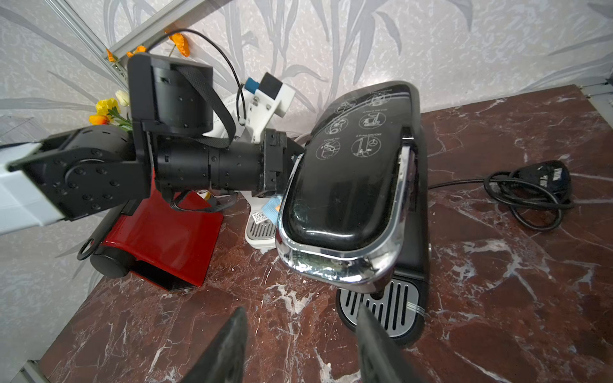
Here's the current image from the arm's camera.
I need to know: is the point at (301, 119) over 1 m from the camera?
No.
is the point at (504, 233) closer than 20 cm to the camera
No.
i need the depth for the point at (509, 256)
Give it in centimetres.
About 28.8 cm from the camera.
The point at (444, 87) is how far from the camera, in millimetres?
Somewhere near 511 mm.
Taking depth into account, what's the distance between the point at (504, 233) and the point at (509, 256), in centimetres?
The distance is about 3.4 cm.
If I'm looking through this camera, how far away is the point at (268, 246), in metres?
Depth: 0.449 m.
